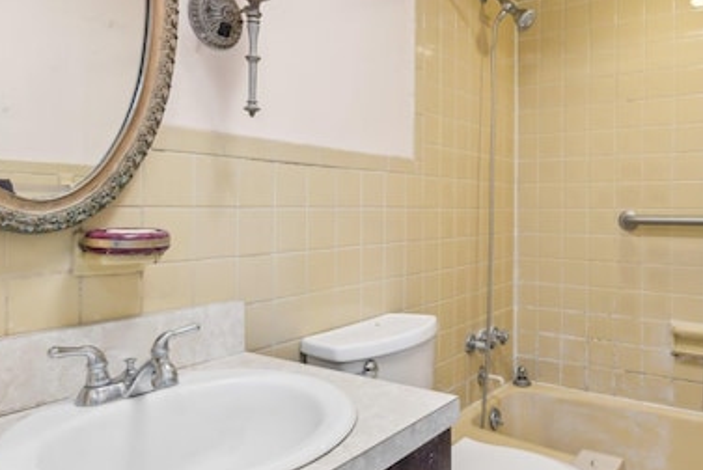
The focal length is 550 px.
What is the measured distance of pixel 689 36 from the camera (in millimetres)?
1917

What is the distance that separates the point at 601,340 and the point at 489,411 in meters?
0.55

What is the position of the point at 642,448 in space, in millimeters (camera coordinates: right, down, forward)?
(1094, 799, 1960)

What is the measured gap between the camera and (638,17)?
2.03 metres

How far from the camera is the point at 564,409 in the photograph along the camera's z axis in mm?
2125

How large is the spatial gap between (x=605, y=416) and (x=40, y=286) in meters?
1.93

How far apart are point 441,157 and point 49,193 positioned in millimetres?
1272

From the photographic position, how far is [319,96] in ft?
4.73

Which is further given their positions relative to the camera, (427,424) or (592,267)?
(592,267)

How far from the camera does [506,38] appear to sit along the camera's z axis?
7.57 ft

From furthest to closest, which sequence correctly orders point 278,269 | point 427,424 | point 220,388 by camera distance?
point 278,269, point 220,388, point 427,424

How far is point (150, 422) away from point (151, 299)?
247mm

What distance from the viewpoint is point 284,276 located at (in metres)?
1.36

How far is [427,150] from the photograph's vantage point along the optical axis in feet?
6.08

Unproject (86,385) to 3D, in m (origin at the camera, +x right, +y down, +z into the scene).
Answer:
(-0.41, 0.24, 0.94)

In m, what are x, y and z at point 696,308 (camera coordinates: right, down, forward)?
(1.31, 0.28, 1.93)

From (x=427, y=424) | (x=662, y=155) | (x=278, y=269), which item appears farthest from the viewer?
(x=662, y=155)

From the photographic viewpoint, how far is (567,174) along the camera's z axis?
7.33 feet

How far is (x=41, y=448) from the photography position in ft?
2.57

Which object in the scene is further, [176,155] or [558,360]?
[558,360]

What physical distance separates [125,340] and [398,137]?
100 centimetres

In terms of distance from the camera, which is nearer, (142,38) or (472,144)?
(142,38)

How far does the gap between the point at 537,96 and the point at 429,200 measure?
87 centimetres
